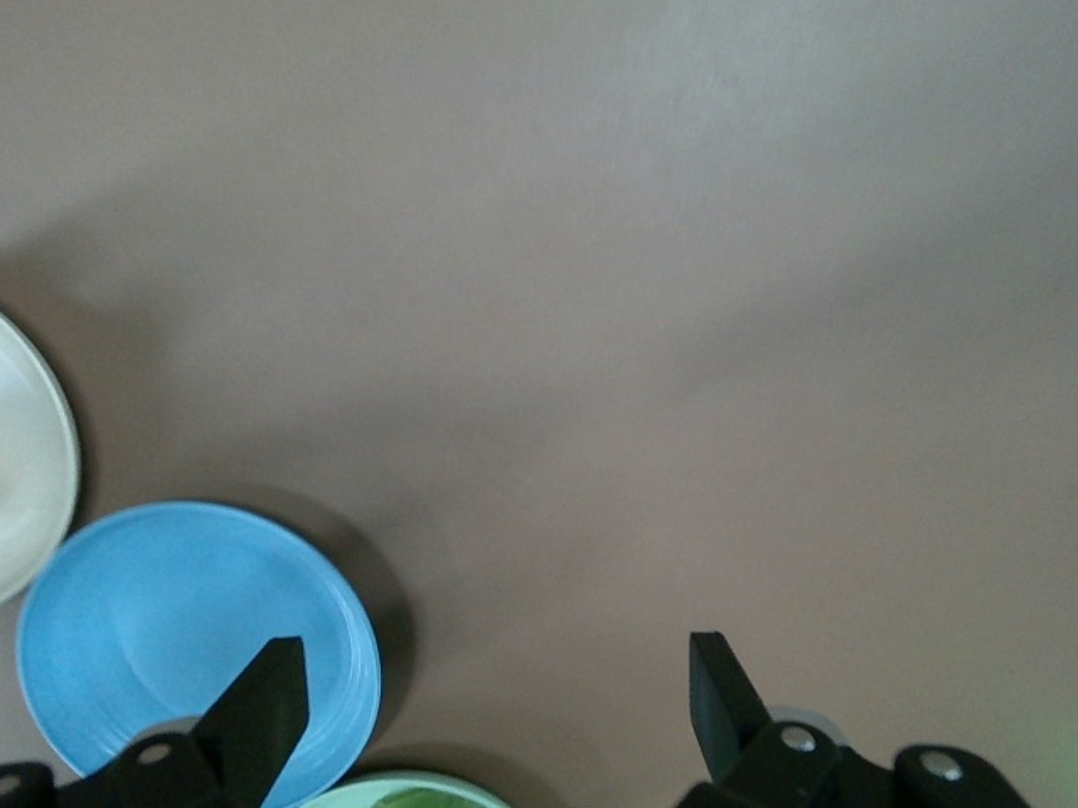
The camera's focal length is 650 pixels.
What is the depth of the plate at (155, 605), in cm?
33.9
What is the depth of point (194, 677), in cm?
37.6
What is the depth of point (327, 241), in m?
0.326
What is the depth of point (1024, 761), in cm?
39.6
